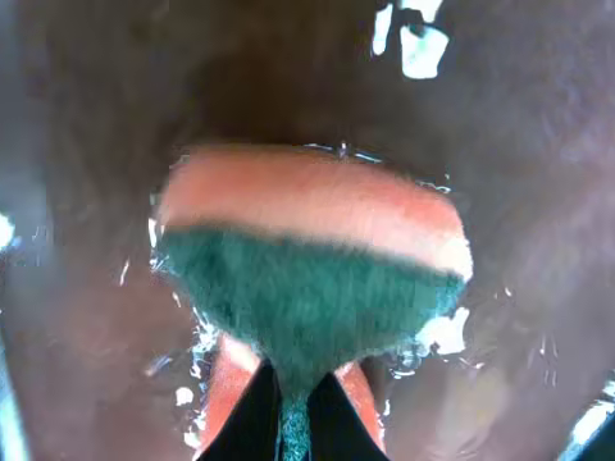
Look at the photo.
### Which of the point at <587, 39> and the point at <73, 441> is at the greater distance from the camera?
The point at <73, 441>

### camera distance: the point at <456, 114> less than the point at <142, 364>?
Yep

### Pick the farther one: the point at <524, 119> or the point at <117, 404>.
The point at <117, 404>

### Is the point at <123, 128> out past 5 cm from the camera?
Yep

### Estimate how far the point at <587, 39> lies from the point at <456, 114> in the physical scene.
About 2.4 cm

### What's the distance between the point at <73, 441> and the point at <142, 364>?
About 5.0 cm

